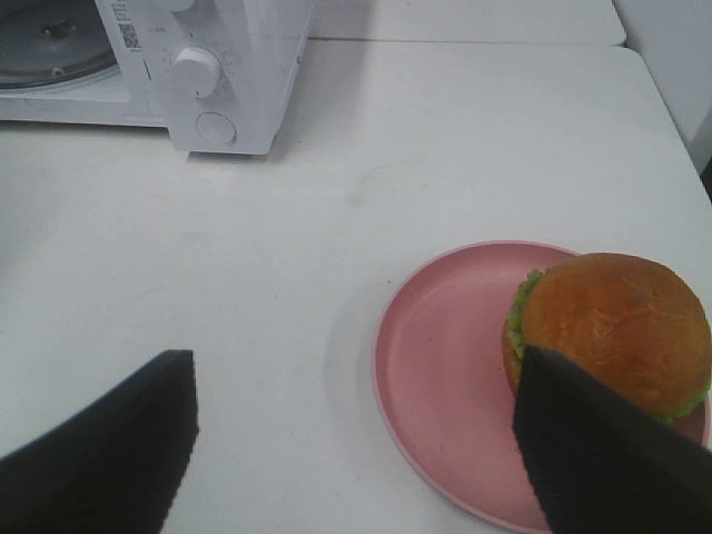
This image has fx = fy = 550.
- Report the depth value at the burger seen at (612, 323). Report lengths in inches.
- about 11.5 inches
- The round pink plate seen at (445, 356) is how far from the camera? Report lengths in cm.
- about 39.3 centimeters
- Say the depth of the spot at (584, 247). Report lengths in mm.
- about 466 millimeters
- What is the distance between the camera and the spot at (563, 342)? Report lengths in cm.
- about 30.8 centimeters
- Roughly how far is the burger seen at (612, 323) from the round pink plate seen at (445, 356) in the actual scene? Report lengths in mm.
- about 129 millimeters
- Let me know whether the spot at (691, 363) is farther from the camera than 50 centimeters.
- no
